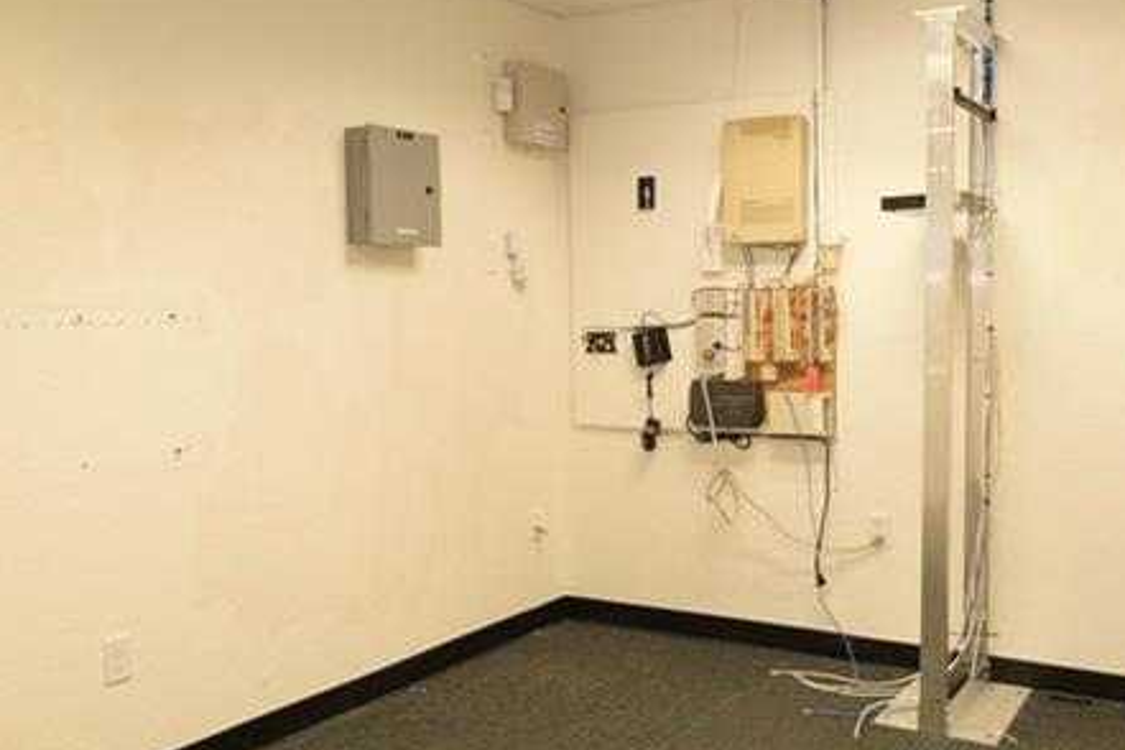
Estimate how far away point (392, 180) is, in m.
3.480
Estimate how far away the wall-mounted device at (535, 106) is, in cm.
417.8
